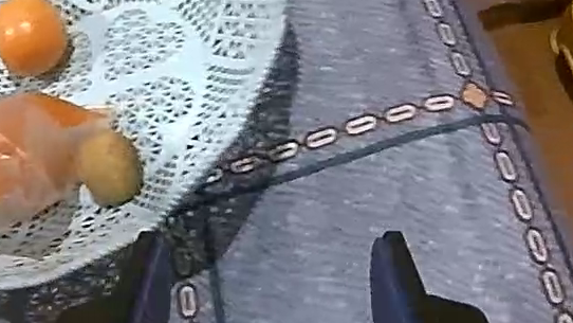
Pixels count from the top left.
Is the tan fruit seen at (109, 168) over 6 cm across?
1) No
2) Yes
1) No
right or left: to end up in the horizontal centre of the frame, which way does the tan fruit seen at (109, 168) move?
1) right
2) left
1) right
